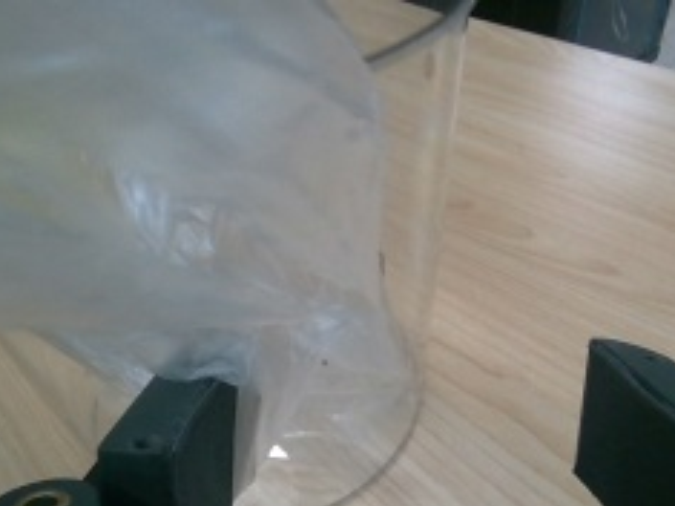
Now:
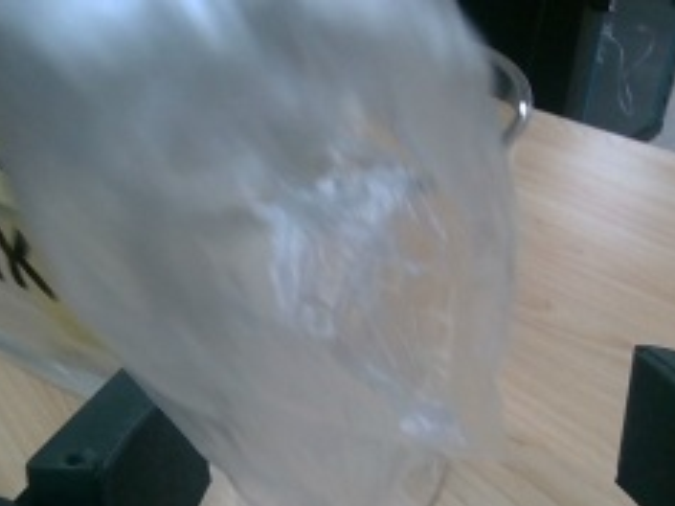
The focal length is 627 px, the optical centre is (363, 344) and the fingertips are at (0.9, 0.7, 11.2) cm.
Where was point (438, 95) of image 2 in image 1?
out of view
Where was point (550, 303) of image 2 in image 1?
[530, 230]
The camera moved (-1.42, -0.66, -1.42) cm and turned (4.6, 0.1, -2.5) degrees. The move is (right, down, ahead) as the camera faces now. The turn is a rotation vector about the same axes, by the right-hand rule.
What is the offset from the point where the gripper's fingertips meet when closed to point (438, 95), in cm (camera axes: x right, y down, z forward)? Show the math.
Match in image 1: out of view, so can't triangulate
Depth by eye ≈ 9.8 cm
Right of the camera = (x - centre x) * depth / focal length = (438 - 363) * 9.8 / 627 = 1.2 cm
Down from the camera = (y - centre y) * depth / focal length = (95 - 344) * 9.8 / 627 = -3.9 cm
From the fingertips = (right, down, depth) - fingertips = (1.2, -3.9, 9.8) - (0.9, 0.7, 11.2) = (0.3, -4.6, -1.4) cm
Would closing now pinch that exact spot? no
